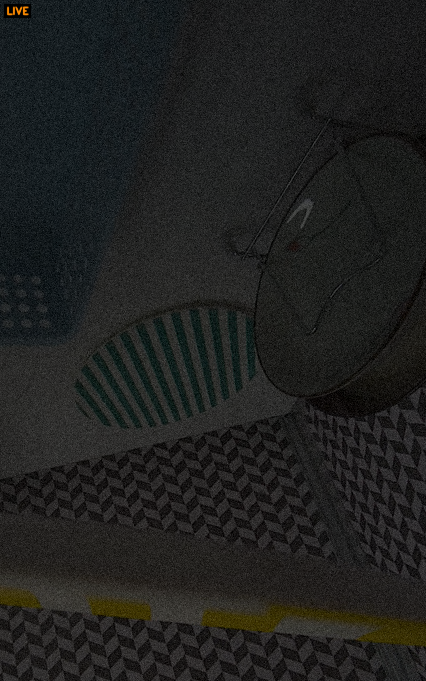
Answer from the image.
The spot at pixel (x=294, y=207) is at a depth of 47 cm.
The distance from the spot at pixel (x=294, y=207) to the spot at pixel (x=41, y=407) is 42 cm.
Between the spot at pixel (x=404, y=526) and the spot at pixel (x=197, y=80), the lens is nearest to the spot at pixel (x=197, y=80).
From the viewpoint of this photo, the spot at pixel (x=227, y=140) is 44 cm away.
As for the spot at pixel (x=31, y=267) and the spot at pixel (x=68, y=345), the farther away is the spot at pixel (x=68, y=345).
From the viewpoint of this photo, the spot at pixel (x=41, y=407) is 66 cm away.
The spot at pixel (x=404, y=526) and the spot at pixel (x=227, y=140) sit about 53 cm from each other.
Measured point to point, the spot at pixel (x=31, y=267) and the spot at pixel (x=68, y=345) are 15 cm apart.
